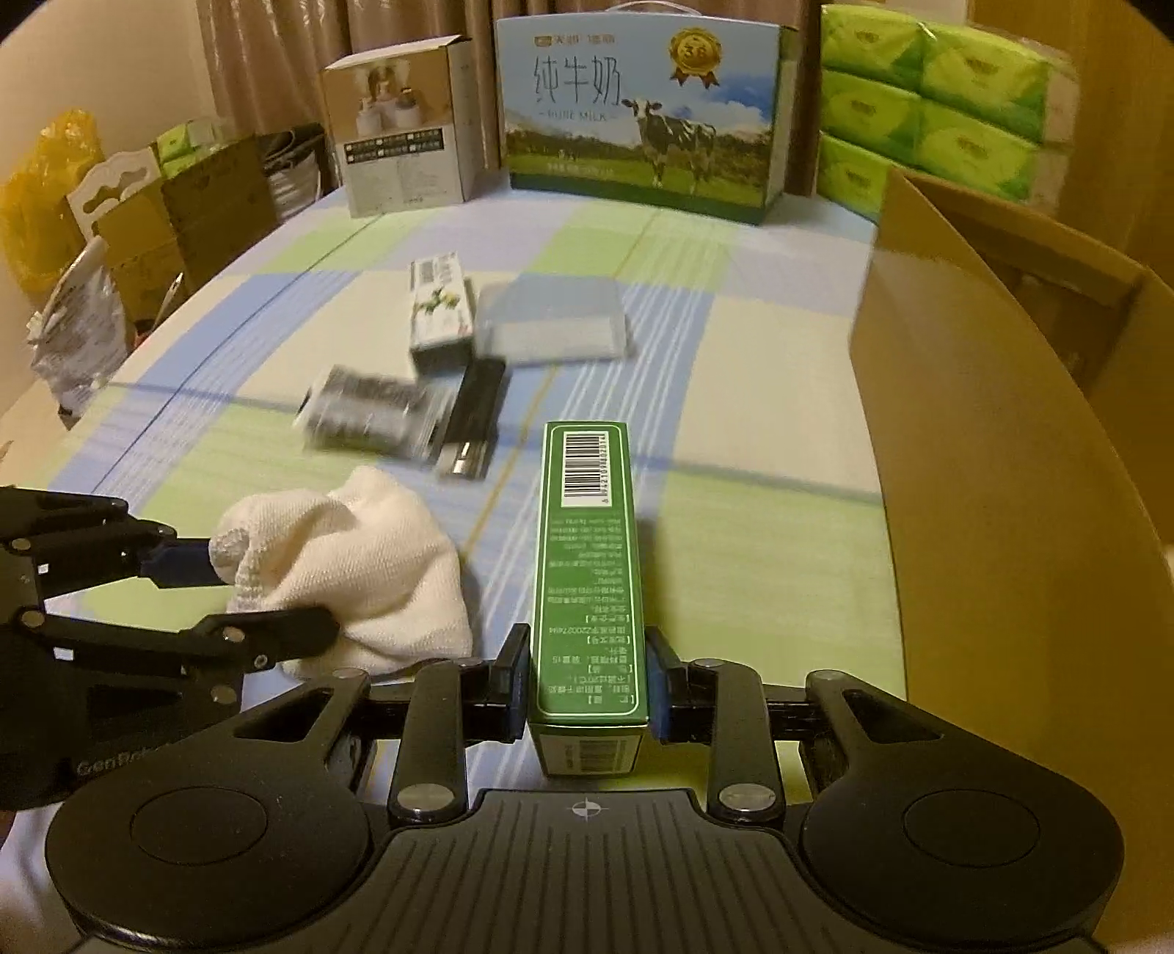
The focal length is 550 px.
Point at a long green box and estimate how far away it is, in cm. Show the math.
Pixel: (587, 557)
Endpoints: (535, 598), (641, 598)
Span in pixels = 641 - 535 = 106 px
Real span ≈ 2.6 cm
Distance from the camera = focal length × real span / span in pixels = 550 × 2.6 / 106 = 13.5 cm
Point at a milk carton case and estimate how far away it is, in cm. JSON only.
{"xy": [638, 110], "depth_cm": 40.4}
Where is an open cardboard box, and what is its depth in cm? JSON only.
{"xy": [976, 441], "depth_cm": 14.6}
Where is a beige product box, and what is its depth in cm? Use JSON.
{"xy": [400, 125], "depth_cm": 42.5}
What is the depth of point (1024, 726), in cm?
9.6
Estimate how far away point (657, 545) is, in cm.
23.1
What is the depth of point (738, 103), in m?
0.361
